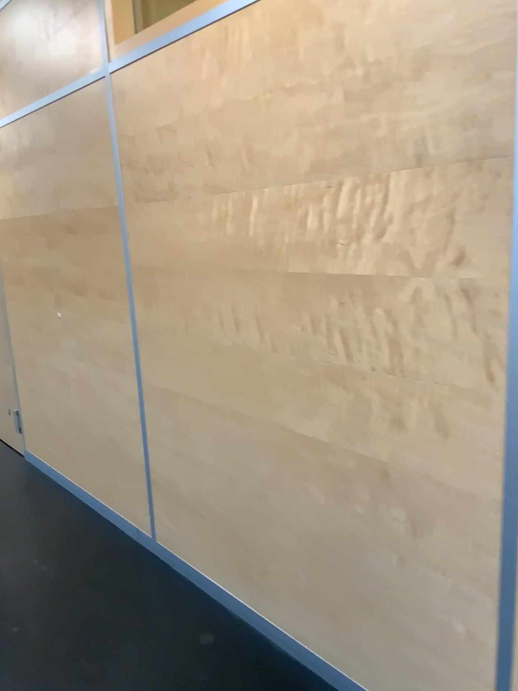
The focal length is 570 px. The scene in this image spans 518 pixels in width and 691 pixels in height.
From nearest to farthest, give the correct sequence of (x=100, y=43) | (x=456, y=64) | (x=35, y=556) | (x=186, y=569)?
1. (x=456, y=64)
2. (x=100, y=43)
3. (x=186, y=569)
4. (x=35, y=556)

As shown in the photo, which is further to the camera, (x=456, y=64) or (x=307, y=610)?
(x=307, y=610)

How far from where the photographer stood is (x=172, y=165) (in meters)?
2.01

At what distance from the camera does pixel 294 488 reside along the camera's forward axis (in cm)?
182

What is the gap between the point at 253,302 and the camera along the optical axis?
181 centimetres

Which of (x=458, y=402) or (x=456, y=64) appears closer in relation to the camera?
(x=456, y=64)

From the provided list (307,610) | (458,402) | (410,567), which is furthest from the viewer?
(307,610)

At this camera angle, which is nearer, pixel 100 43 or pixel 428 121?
pixel 428 121

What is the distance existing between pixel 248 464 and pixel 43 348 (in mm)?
1872

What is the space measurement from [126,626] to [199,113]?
185 centimetres

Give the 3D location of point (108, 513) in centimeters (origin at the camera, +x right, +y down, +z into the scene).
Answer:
(-78, 90, 296)

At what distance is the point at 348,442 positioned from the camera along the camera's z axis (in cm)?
160

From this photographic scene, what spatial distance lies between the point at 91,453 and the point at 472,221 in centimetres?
240

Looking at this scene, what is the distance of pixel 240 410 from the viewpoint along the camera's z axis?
6.44ft

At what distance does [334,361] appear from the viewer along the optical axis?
1.59 m

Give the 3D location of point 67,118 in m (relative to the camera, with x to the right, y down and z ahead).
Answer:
(-0.86, -0.98, 2.58)

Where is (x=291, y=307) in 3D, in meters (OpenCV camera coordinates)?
(0.10, -0.09, 1.69)

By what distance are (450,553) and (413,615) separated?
0.25 m

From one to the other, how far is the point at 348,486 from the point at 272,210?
82 centimetres

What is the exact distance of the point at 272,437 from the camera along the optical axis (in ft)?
6.09

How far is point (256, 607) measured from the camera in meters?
2.10

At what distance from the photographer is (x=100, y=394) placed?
2.82 meters

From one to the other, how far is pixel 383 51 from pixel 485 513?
1.08m
